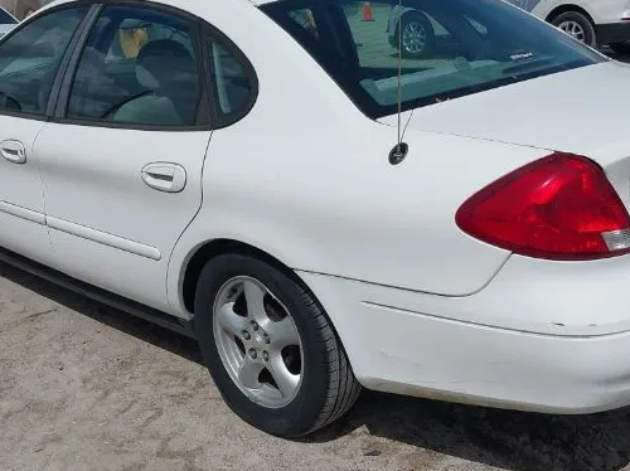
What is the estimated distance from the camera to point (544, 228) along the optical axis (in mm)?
2504

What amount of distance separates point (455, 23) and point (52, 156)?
1.80 m

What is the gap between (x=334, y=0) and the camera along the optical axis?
3519 millimetres

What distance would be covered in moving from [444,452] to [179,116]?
1.57 metres

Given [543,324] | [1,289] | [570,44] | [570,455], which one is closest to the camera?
[543,324]

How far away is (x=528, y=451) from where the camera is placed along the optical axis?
10.4 ft

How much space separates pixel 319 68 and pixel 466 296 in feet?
3.17

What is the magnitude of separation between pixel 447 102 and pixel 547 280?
78cm

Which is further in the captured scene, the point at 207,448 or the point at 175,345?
the point at 175,345

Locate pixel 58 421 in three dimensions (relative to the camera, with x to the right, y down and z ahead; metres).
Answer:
(-1.02, 0.74, 3.64)

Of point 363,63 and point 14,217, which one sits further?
point 14,217

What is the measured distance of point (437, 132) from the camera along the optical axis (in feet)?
9.03

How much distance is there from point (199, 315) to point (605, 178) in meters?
1.62

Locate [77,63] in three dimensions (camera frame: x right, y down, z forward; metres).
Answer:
(-1.03, -0.74, 3.98)

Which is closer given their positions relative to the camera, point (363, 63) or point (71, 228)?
point (363, 63)

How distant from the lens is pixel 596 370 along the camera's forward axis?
98.8 inches

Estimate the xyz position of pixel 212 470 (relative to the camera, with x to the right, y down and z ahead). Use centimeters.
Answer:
(-36, 83, 321)

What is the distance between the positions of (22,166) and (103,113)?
2.13ft

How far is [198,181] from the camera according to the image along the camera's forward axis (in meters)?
3.25

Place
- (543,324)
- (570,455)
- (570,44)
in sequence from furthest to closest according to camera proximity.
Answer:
(570,44) > (570,455) > (543,324)

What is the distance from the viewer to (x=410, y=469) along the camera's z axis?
313 cm

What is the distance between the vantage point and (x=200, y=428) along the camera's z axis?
349 cm

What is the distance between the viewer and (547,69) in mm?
3444
